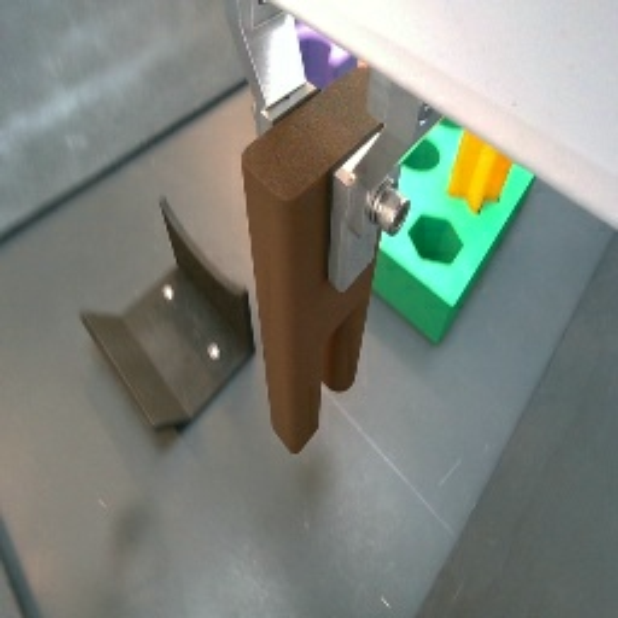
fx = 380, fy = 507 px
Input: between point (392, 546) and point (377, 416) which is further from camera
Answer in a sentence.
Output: When point (392, 546) and point (377, 416) are compared by camera distance, the farther is point (377, 416).
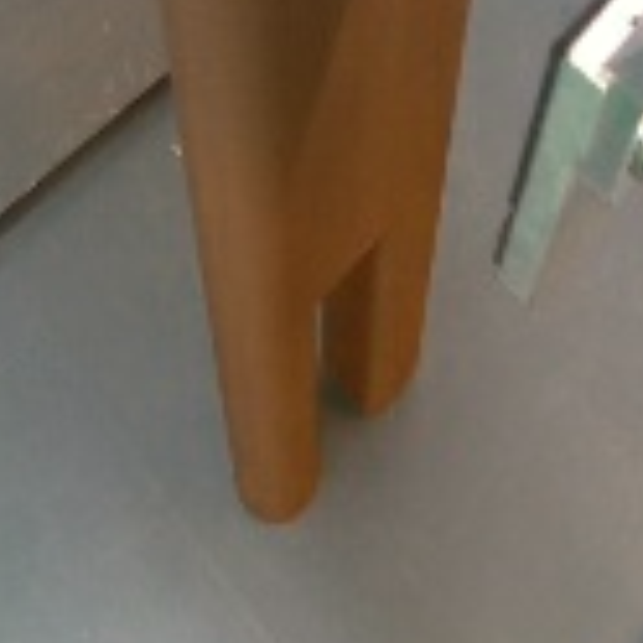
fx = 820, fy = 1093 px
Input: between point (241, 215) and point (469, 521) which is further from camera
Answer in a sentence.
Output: When point (241, 215) and point (469, 521) are compared by camera distance, the farther is point (469, 521).
